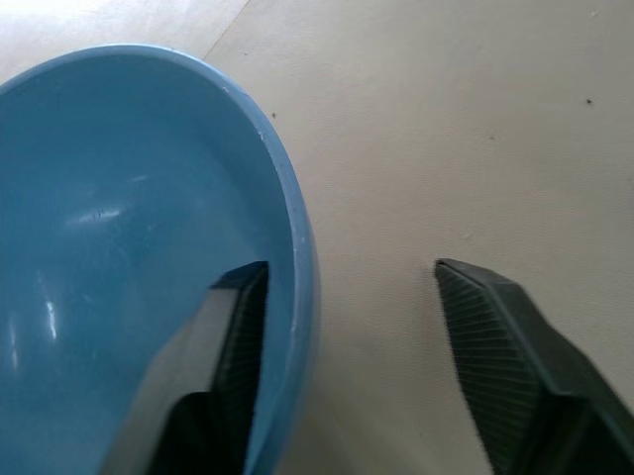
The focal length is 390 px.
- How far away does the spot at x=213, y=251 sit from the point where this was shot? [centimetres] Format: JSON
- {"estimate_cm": 13.3}
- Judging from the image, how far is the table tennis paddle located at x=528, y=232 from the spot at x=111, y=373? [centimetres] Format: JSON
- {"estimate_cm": null}
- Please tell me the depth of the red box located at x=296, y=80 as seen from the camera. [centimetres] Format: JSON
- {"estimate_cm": null}
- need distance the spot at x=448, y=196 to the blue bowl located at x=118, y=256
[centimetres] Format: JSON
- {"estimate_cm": 11.5}
